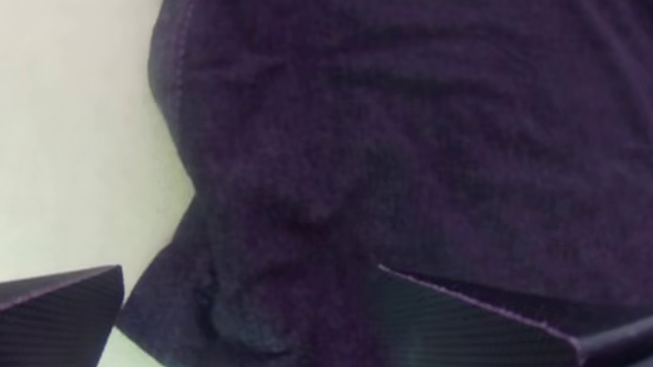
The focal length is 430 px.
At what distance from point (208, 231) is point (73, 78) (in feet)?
0.25

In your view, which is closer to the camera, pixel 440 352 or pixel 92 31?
pixel 440 352

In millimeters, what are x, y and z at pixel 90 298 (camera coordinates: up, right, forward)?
(-26, -50, 81)

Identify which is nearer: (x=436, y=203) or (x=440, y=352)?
(x=440, y=352)

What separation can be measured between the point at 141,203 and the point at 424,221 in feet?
0.32

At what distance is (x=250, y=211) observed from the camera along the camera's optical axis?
122 millimetres

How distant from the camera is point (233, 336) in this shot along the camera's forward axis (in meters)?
0.12

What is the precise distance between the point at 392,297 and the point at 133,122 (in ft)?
0.33

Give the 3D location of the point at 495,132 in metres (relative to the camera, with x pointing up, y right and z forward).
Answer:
(0.019, 0.066, 0.157)

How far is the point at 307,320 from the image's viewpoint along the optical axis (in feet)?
0.42

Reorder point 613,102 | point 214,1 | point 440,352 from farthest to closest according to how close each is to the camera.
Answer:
point 613,102, point 214,1, point 440,352

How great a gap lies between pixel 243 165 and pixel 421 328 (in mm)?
71

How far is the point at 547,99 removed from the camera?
16.2cm

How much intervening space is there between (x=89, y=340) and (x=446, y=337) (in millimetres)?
76

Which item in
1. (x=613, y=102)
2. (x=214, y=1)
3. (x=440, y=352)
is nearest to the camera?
(x=440, y=352)

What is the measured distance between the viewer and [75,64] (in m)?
0.13

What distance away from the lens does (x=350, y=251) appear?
0.476ft

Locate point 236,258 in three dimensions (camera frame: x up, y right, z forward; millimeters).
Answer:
(-21, -25, 118)

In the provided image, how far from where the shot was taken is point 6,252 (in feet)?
0.42

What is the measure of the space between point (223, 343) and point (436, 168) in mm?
94

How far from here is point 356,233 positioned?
146 millimetres

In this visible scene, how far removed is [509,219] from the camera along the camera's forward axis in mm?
157
